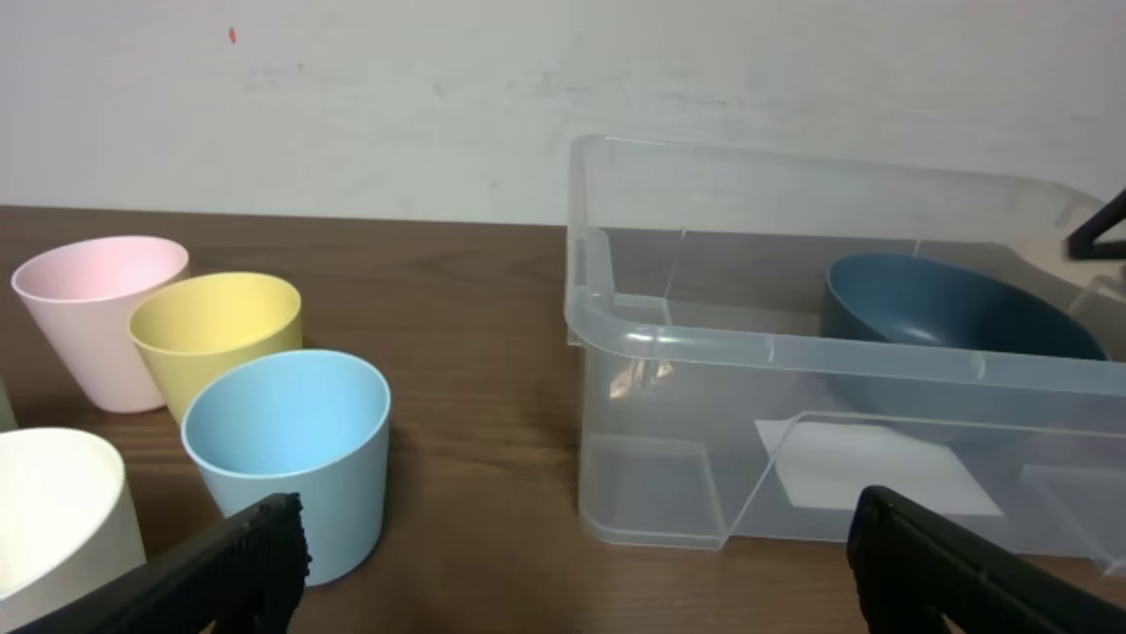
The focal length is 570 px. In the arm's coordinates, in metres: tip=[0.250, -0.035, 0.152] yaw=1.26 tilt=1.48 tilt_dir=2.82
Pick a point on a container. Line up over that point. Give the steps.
Container: pixel (752, 416)
Going straight down, the gripper lands: below the image
Gap right in the image ≈ 0.080 m
Gap up in the image ≈ 0.105 m
Image right, in the arm's axes = (cos(yaw), sin(yaw)) = (cos(1.26), sin(1.26)) = (0.306, 0.952)
Image up, in the arm's axes = (-sin(yaw), cos(yaw)) = (-0.952, 0.306)
Move = gap right * image right + gap up * image up = 0.080 * (0.306, 0.952) + 0.105 * (-0.952, 0.306) = (-0.075, 0.108) m
New position = tip + move = (0.250, -0.035) + (-0.075, 0.108) = (0.175, 0.073) m
Distance to move = sqrt((-0.075)^2 + 0.108^2) = 0.131 m
Lined up already (within 0.02 m)? 0.131 >= 0.02, so no
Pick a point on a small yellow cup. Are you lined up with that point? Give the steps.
Small yellow cup: pixel (217, 319)
Going straight down, the gripper lands: below the image
Gap right in the image ≈ -0.182 m
Gap up in the image ≈ 0.203 m
Image right, in the arm's axes = (cos(yaw), sin(yaw)) = (cos(1.26), sin(1.26)) = (0.306, 0.952)
Image up, in the arm's axes = (-sin(yaw), cos(yaw)) = (-0.952, 0.306)
Move = gap right * image right + gap up * image up = -0.182 * (0.306, 0.952) + 0.203 * (-0.952, 0.306) = (-0.249, -0.111) m
New position = tip + move = (0.250, -0.035) + (-0.249, -0.111) = (0.001, -0.146) m
Distance to move = sqrt((-0.249)^2 + (-0.111)^2) = 0.273 m
Lined up (within 0.02 m)? 0.273 >= 0.02, so no
